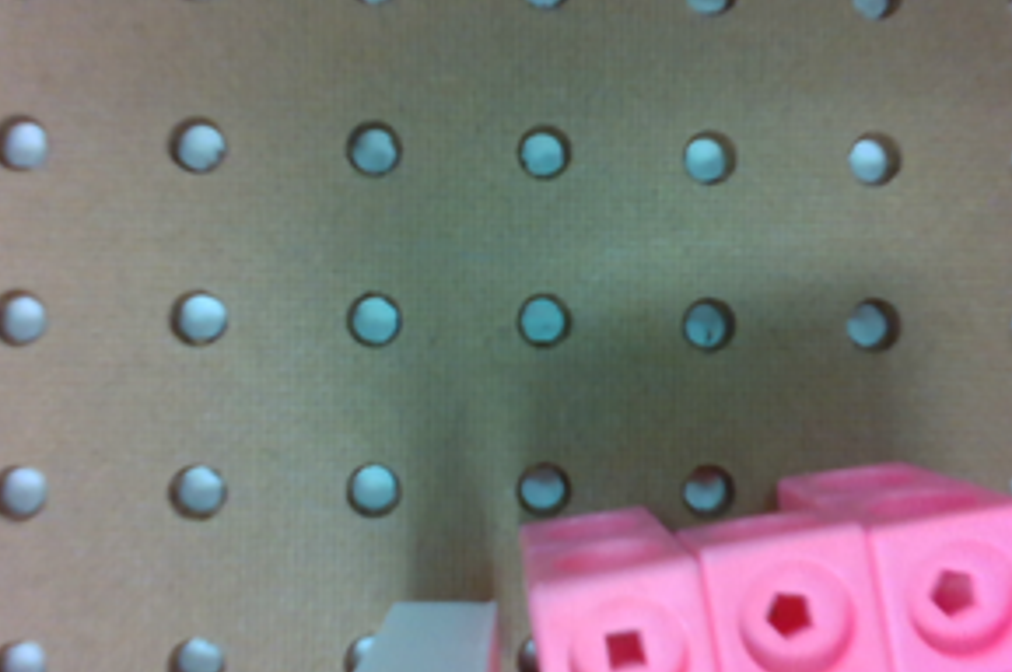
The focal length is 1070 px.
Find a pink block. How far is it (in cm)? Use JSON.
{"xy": [800, 642], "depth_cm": 12.4}
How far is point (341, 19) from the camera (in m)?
0.159
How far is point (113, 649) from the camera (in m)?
0.157
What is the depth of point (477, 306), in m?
0.160
